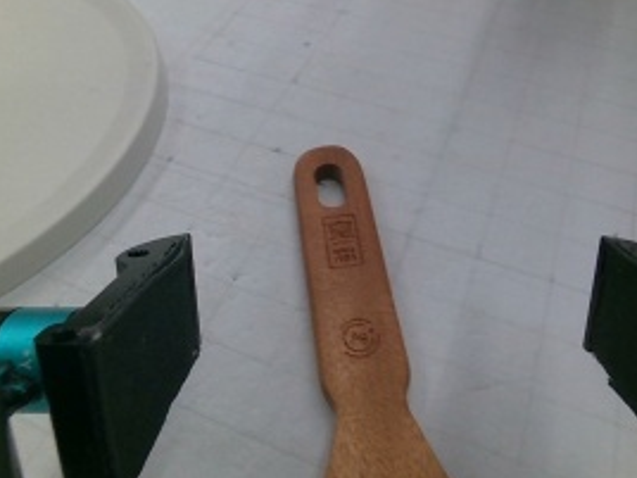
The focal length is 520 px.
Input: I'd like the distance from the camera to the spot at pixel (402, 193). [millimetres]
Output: 185 millimetres
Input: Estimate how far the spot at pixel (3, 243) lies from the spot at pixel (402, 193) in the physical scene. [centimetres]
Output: 13.1 centimetres
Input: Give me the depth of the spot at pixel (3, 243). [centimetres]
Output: 16.4 centimetres
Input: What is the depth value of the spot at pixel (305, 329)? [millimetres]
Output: 156 millimetres
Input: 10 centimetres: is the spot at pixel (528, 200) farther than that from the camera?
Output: yes
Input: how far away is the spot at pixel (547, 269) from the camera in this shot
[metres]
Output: 0.165 metres
